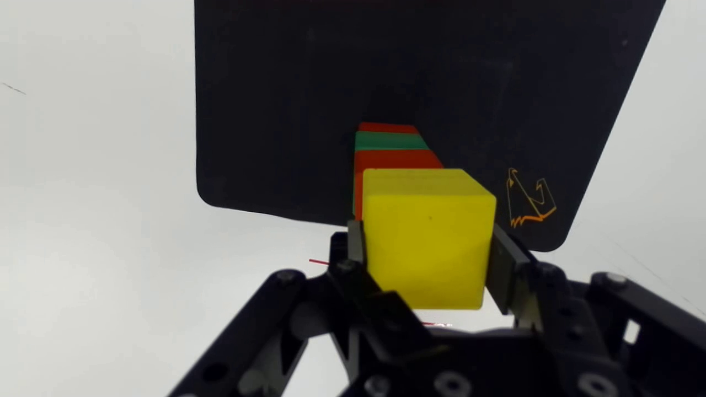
What's farther from the viewpoint: the yellow cube at (429, 259) or the spot at pixel (436, 54)?
Answer: spot at pixel (436, 54)
distance camera the spot at pixel (185, 61)
Use cm. Leave out the unit.
Answer: 34.3
the spot at pixel (54, 232) vs the spot at pixel (77, 371), which is further away
Answer: spot at pixel (77, 371)
